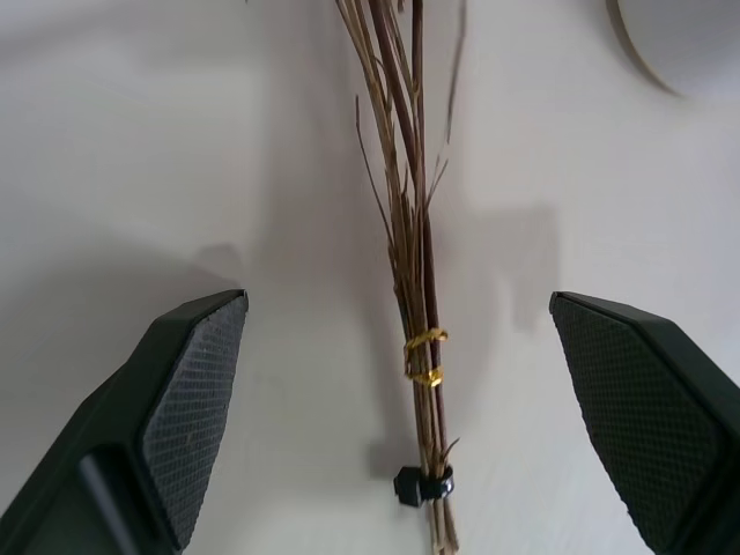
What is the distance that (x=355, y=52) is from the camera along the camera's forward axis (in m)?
0.112

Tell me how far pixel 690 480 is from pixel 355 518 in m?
0.080

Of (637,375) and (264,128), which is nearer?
(637,375)

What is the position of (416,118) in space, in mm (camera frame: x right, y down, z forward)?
(11, -36, 103)

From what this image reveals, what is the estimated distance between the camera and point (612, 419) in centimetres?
8.0

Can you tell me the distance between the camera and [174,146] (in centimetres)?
10.2

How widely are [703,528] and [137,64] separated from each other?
13.0 centimetres

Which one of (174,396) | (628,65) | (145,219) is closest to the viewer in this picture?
(174,396)

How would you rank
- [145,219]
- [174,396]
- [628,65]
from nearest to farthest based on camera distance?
[174,396] < [145,219] < [628,65]

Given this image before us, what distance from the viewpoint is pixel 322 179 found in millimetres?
112

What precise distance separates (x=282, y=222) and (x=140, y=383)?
0.054 meters

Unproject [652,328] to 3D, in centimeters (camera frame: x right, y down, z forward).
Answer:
(4.7, 0.8, 7.4)

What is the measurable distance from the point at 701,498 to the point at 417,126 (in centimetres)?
8.4

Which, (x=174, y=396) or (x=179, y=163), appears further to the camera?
(x=179, y=163)

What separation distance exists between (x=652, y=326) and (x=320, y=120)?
83 mm

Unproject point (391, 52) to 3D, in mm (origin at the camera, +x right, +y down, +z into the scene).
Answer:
(5, -48, 98)

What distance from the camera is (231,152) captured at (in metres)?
0.106

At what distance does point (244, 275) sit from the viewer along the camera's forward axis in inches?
4.22

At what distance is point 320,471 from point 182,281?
57mm

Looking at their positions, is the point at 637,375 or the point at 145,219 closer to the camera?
the point at 637,375

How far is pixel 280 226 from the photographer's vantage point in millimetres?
109

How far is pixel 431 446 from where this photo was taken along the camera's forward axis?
4.31 inches

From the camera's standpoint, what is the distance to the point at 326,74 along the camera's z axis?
0.111 m
